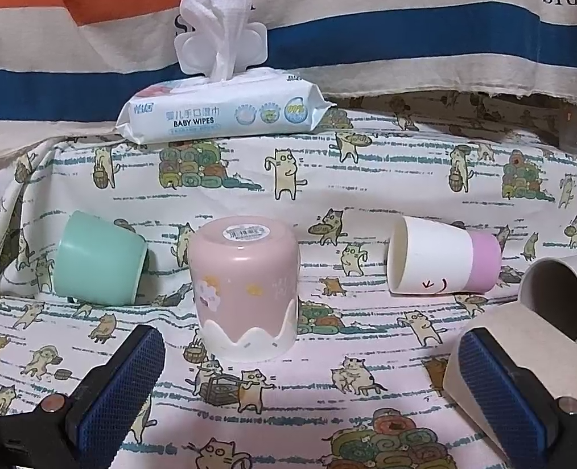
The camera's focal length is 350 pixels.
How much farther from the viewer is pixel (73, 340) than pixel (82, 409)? Roughly 0.199 m farther from the camera.
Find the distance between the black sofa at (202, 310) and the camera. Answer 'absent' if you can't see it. absent
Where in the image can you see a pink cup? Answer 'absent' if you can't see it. (244, 288)
